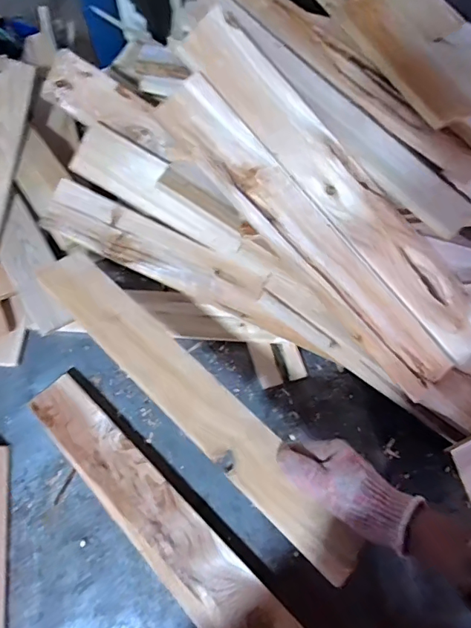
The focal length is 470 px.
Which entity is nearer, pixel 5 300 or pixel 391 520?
pixel 391 520

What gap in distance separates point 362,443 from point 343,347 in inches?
6.58

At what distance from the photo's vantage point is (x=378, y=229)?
54.3 cm

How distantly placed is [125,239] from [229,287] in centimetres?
15.1

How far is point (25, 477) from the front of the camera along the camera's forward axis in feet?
2.106

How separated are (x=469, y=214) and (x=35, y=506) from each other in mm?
673

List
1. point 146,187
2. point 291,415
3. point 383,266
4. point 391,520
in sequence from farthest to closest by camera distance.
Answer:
point 291,415, point 146,187, point 383,266, point 391,520

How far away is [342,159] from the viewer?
20.95 inches

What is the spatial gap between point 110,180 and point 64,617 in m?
0.562

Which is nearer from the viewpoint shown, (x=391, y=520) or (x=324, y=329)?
(x=391, y=520)

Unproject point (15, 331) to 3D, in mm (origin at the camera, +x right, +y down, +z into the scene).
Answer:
(-327, 26, 694)

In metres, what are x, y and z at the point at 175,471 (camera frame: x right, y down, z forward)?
(-0.084, 0.221, 0.655)

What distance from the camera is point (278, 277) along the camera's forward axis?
590 mm

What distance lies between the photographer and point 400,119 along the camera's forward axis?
0.555m

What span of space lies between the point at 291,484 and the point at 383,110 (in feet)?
1.451

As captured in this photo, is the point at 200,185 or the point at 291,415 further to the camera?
the point at 291,415

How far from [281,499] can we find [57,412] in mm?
346

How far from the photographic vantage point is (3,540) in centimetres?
60.5

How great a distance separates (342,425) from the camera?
2.230 ft

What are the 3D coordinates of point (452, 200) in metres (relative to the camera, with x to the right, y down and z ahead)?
(0.255, -0.134, 0.547)

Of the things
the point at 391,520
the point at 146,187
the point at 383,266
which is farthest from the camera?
the point at 146,187

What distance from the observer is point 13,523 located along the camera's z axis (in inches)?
24.33

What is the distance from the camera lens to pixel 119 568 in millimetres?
609
